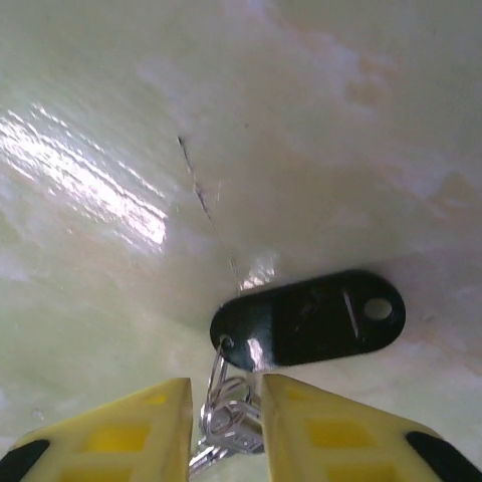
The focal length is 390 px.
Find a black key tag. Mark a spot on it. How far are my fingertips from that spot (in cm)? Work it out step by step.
Where the fingertips would meet: at (227, 394), depth ~ 9.3 cm
Black key tag: at (347, 313), depth ~ 9.5 cm
Ahead = object depth - fingertip depth = 9.5 - 9.3 = 0.2 cm
Right of the fingertips ~ 2.9 cm
Down from the fingertips ~ -1.9 cm
Straight-line distance = sqrt(ahead**2 + right**2 + down**2) = sqrt(0.2**2 + 2.9**2 + (-1.9)**2) = 3.5 cm
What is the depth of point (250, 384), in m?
0.113
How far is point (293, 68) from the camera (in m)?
0.076
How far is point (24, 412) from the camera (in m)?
0.134
